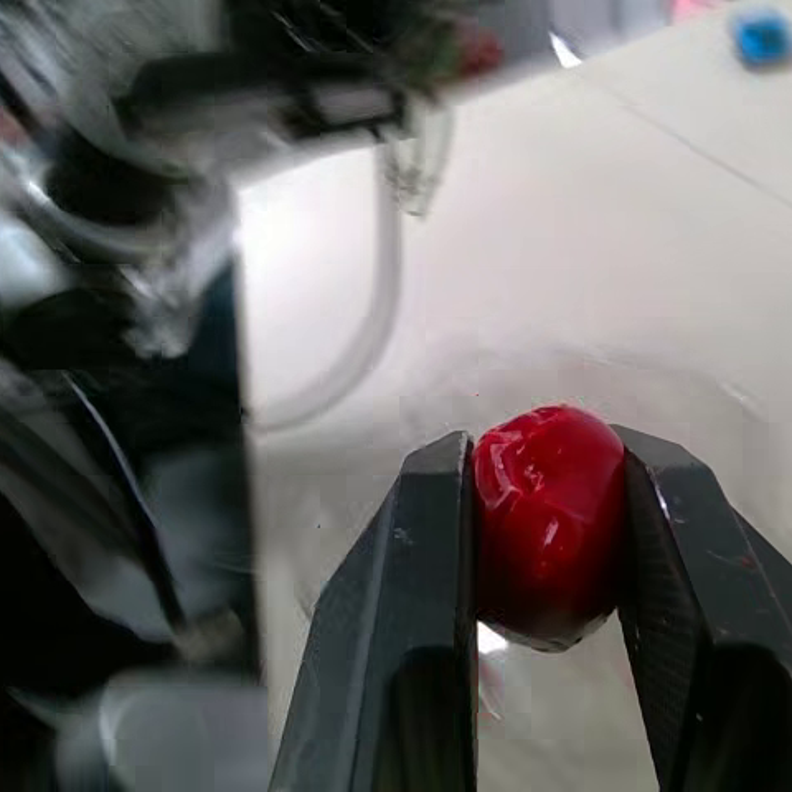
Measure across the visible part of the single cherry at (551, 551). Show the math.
Actual size ≈ 3.1 cm
Edges: (547, 407), (555, 651)
Size in the image = sqrt((555 - 547)^2 + (651 - 407)^2) = 244 px
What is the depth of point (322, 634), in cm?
6.1
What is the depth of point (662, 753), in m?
0.067
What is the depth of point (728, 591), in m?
0.060
